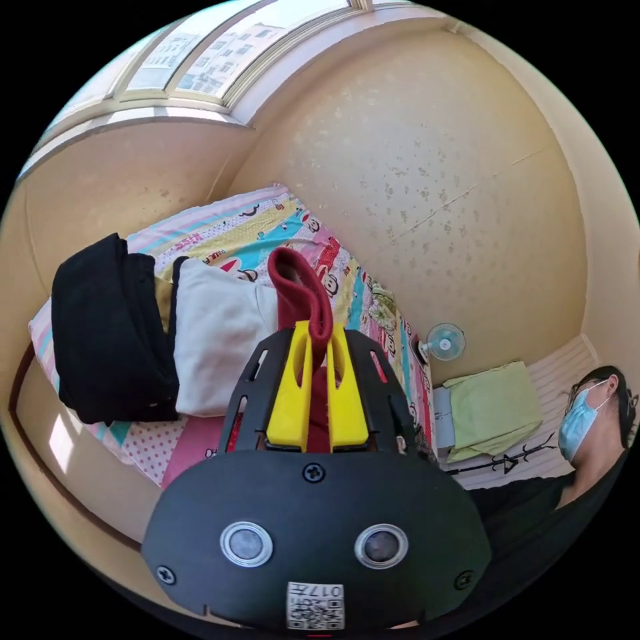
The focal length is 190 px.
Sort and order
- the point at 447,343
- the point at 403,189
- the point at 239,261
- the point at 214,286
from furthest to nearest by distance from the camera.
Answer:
the point at 447,343 → the point at 403,189 → the point at 239,261 → the point at 214,286

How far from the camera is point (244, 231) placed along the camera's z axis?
752 mm

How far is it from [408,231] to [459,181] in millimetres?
599

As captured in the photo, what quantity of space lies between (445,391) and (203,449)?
277.7cm

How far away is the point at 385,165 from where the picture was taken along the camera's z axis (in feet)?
3.365

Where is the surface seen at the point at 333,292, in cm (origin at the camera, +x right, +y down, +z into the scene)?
(5.8, -20.0, 108.2)

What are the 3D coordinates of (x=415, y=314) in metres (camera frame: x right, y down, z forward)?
(0.942, -0.126, 1.786)

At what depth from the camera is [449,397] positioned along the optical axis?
209.3 cm

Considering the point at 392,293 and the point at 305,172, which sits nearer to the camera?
the point at 305,172

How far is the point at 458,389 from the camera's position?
2.066m

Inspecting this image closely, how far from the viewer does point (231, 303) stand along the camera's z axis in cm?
37.7

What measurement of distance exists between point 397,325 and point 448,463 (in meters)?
2.076

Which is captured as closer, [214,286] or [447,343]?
[214,286]

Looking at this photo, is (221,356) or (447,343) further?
(447,343)

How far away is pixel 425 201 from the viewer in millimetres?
1110

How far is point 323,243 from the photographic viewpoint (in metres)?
1.272

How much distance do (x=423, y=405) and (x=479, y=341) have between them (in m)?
1.217

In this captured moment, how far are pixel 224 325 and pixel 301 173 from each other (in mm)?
1493

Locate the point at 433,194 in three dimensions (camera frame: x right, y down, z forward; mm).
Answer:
(829, -996, 1057)

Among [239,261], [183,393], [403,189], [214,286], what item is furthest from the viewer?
[403,189]

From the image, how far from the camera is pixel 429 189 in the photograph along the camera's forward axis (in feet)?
3.410

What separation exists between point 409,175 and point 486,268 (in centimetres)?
105.8

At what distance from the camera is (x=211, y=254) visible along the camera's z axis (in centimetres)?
56.9
